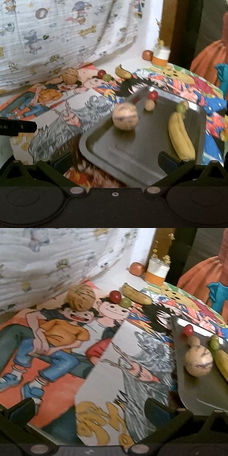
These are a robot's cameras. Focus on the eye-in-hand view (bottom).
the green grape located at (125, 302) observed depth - 0.370 m
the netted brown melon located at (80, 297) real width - 0.055 m
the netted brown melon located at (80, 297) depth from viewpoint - 0.292 m
